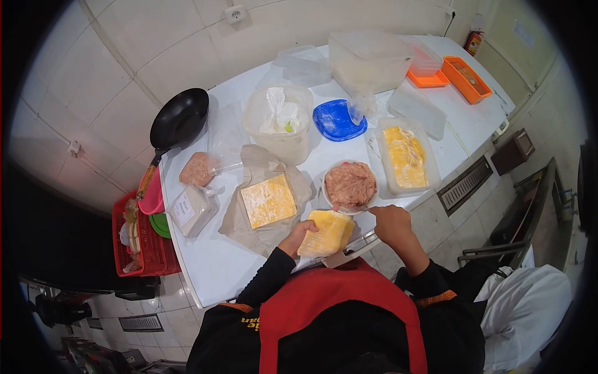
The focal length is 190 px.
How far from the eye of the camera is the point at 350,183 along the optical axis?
1.642 feet

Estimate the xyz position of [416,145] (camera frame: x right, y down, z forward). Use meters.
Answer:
(0.383, -0.145, 0.546)

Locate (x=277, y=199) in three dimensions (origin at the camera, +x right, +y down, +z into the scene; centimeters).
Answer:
(-6.1, 2.8, 50.0)

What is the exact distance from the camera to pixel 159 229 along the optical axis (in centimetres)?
101.0

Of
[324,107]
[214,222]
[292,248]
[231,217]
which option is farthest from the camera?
[324,107]

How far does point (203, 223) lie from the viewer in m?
0.511

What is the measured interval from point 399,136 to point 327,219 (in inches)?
14.54

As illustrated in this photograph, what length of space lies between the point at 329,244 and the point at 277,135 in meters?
0.276

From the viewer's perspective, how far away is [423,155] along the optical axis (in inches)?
21.26

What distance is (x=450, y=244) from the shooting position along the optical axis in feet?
4.159

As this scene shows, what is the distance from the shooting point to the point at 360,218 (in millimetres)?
509

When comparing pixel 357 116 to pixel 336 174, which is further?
pixel 357 116

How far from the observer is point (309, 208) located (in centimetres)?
53.2

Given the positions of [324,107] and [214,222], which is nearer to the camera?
[214,222]

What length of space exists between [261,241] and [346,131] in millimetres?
420

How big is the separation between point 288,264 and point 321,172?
0.918ft

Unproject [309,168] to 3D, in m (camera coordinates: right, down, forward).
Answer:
(0.026, -0.061, 0.566)

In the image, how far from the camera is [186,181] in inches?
21.83

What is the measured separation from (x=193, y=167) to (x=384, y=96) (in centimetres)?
75.1

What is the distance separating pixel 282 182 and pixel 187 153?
0.417 metres

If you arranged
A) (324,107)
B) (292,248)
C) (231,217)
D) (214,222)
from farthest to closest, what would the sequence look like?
(324,107) > (214,222) > (231,217) > (292,248)

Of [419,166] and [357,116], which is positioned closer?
[419,166]

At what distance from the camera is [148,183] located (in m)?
0.505
